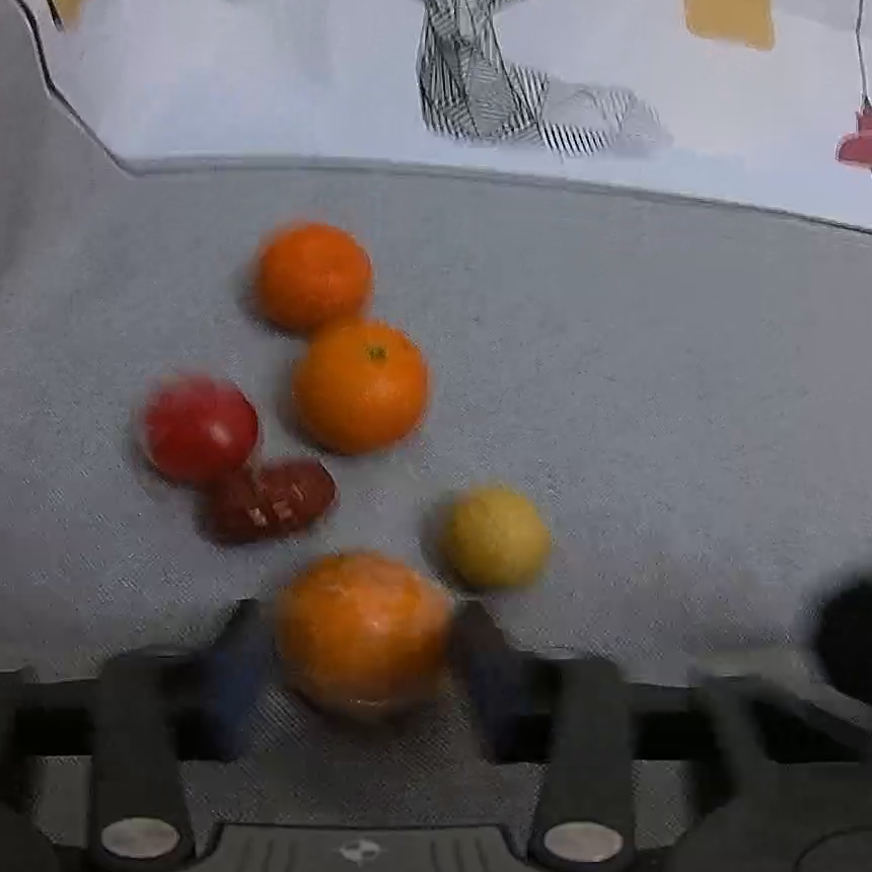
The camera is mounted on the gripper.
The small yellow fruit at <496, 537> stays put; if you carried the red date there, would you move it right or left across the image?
Right.
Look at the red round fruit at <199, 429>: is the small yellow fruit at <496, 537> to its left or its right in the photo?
Right.
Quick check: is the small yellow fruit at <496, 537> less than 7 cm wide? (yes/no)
Yes.
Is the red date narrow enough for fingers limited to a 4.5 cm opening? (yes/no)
Yes.
